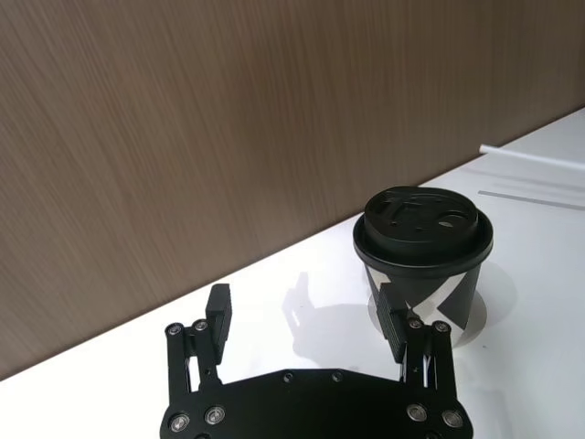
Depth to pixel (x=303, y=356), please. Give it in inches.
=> 11.1 in
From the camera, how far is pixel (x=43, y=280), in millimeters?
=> 322 mm
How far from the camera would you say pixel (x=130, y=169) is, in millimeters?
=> 319 mm
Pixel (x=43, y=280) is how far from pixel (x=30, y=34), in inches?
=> 8.0 in
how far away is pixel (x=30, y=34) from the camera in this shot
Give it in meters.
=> 0.256 m
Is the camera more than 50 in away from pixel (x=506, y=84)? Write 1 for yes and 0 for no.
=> 0
